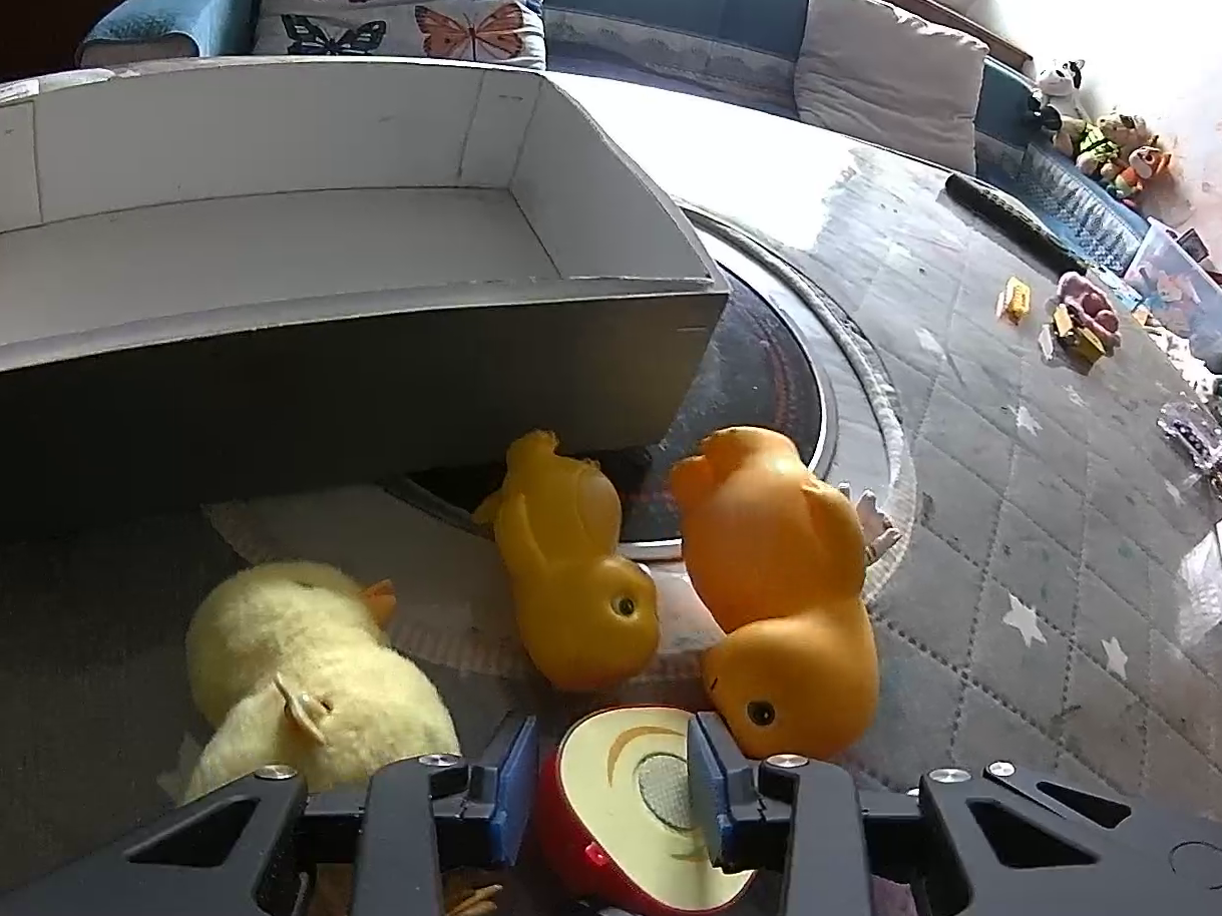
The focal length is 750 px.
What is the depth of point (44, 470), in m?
0.15
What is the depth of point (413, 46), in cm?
117.7
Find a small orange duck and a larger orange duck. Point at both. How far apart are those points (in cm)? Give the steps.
Small orange duck: pixel (578, 588), depth ≈ 17.6 cm
Larger orange duck: pixel (794, 598), depth ≈ 18.8 cm
Gap across the image ≈ 5.5 cm
Depth gap = 18.8 - 17.6 = 1.2 cm
Total distance = sqrt(gap across the image^2 + depth gap^2) = sqrt(5.5^2 + 1.2^2) = 5.6 cm
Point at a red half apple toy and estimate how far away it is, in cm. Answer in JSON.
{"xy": [624, 809], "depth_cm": 13.1}
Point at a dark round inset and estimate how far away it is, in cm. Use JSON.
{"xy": [769, 378], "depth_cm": 32.2}
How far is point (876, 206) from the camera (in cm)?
50.1
